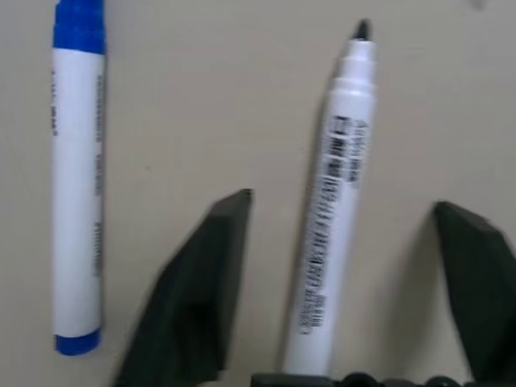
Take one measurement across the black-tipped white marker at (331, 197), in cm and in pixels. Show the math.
Physical span ≈ 1.5 cm
Edges: (314, 194), (357, 202)
Apparent span = √((357 − 314)² + (202 − 194)²) = 44 px
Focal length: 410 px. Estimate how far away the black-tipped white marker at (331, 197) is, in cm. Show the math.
Distance = focal length × physical span / apparent span = 410 × 1.5 / 44 = 14.0 cm
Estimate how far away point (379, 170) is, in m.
0.138
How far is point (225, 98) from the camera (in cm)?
13.6
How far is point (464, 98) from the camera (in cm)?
13.1
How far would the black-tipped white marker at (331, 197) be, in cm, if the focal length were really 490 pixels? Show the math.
Distance = focal length × physical span / apparent span = 490 × 1.5 / 44 = 16.7 cm
